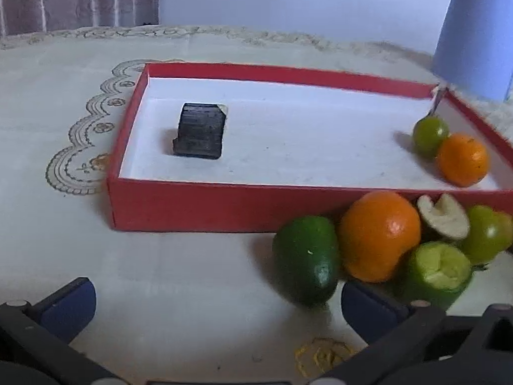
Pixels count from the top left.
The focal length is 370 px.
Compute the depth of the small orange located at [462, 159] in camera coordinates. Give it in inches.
Close to 9.4 in.
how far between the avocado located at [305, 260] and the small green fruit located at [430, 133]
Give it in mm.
They're about 194 mm apart.
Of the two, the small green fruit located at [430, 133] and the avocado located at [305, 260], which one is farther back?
The small green fruit, it's more distant.
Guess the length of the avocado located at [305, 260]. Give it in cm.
That's around 4.1 cm.
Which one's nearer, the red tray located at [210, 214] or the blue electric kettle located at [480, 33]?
The red tray is in front.
